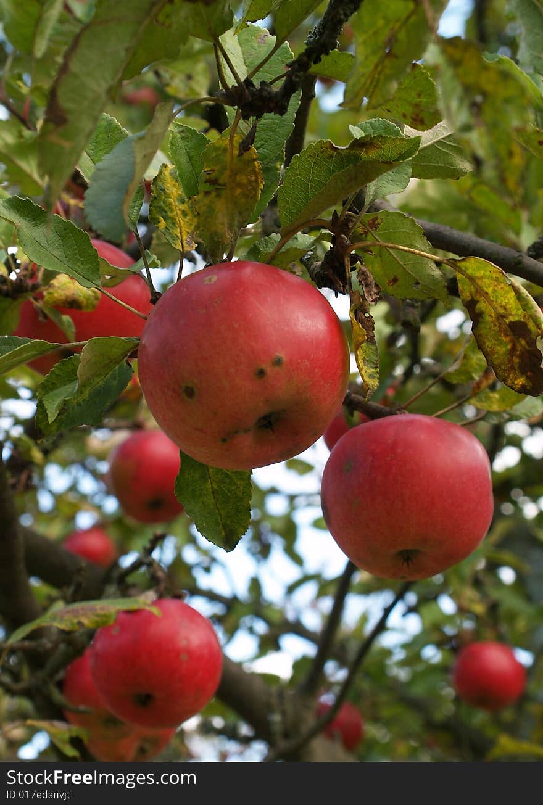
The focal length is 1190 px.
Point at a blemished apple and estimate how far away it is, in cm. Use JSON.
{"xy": [242, 364], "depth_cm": 42.4}
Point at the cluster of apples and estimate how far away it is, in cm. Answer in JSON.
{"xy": [144, 680], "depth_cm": 62.3}
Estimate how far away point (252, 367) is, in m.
0.425
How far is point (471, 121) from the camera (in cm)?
36.1
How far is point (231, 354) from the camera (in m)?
0.424
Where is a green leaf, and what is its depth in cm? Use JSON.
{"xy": [84, 614], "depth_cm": 57.2}
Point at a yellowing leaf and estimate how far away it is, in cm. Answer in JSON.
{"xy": [226, 192], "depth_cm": 45.4}
